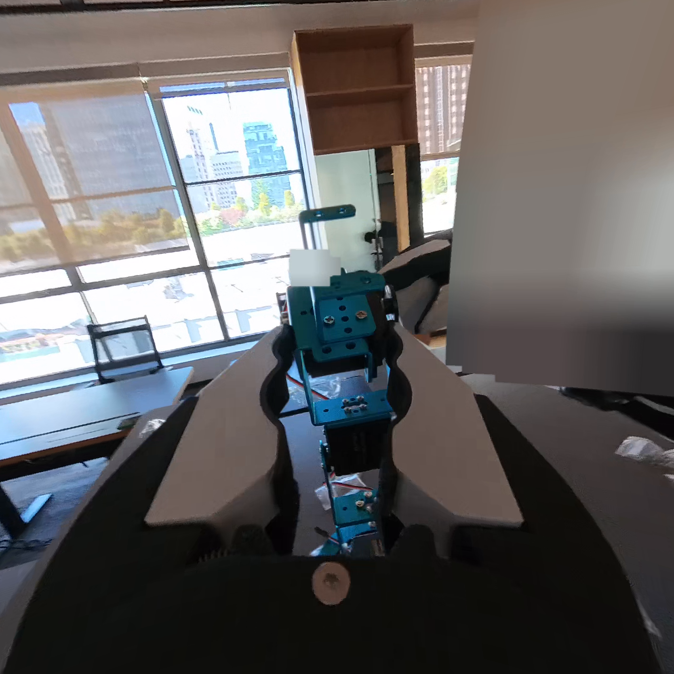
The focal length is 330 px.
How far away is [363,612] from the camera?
44mm

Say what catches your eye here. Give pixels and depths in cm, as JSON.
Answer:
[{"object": "chair", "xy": [125, 350], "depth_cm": 251.8}, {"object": "desk", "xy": [57, 421], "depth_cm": 168.7}]

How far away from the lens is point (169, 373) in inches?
84.69

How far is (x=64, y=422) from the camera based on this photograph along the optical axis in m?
1.658

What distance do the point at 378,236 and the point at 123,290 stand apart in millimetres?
2641

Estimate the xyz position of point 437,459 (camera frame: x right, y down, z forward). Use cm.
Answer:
(2.3, 2.8, 7.2)

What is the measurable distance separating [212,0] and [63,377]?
3.582m

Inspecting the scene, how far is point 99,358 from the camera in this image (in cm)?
248.5

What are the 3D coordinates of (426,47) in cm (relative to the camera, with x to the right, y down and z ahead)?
(80.9, -258.8, 307.8)

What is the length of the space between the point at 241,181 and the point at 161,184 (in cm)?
73.7

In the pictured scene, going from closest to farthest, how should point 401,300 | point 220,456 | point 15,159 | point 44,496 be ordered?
point 220,456 → point 401,300 → point 44,496 → point 15,159

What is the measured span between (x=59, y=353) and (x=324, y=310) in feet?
14.526

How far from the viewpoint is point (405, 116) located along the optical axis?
3096mm

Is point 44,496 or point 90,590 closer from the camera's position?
point 90,590

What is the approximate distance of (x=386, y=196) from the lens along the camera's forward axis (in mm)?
3071

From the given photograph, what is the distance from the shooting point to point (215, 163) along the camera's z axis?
3248 mm

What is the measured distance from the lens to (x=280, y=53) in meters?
2.863

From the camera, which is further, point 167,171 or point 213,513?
point 167,171
